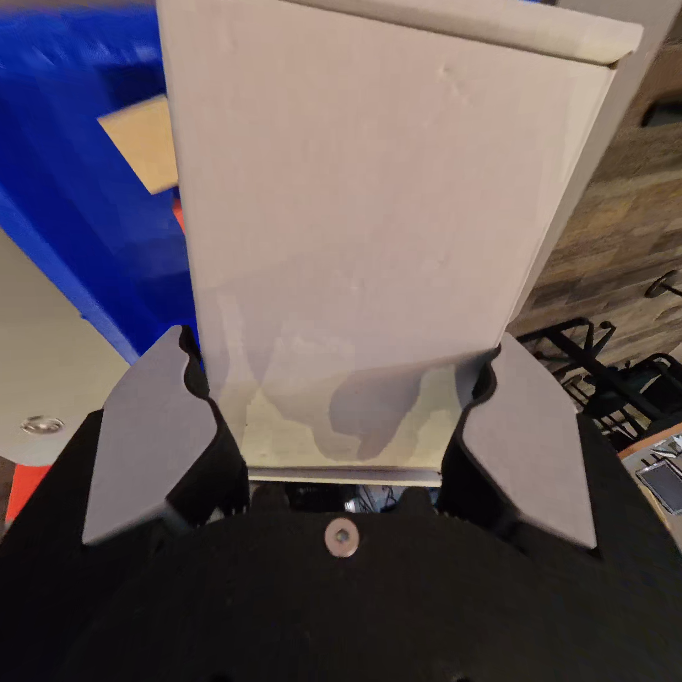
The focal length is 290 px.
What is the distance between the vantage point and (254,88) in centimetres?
6.4

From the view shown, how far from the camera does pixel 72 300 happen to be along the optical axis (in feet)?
0.664

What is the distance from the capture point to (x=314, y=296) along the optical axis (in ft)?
0.295

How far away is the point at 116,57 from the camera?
12.4 centimetres

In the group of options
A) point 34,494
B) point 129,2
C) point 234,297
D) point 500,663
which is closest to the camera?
point 500,663

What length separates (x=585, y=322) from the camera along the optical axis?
6.919ft

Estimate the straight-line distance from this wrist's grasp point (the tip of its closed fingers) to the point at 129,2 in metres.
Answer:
0.213

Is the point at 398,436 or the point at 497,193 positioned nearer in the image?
the point at 497,193

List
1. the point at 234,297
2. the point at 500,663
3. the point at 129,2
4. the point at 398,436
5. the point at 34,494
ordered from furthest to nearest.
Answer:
the point at 129,2
the point at 398,436
the point at 234,297
the point at 34,494
the point at 500,663

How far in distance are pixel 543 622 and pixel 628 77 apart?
0.463 metres

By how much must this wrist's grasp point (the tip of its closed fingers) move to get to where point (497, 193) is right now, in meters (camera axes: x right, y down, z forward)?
(0.042, -0.030, -0.066)

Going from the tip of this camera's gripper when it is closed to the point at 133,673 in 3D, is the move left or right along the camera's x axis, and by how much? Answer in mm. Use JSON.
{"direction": "left", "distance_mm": 27}

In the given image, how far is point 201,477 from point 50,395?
1.208 ft

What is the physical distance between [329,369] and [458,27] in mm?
93

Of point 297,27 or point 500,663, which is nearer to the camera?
point 500,663

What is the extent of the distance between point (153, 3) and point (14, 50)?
3.89 inches

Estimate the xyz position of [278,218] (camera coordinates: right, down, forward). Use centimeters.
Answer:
(-1.7, -3.3, 7.8)

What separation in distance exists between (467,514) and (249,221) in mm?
94

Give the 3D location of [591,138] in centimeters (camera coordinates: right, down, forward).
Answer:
(27.6, -22.3, 31.5)

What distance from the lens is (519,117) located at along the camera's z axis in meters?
0.069

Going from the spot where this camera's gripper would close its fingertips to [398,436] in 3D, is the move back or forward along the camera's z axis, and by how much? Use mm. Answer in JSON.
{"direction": "back", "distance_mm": 20}

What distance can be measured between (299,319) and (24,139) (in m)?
0.229

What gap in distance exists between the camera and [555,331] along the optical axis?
6.650 feet

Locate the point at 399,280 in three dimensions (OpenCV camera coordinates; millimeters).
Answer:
(18, -19, 89)

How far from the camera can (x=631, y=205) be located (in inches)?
58.36

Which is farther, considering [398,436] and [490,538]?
[398,436]

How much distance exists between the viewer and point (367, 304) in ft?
0.302
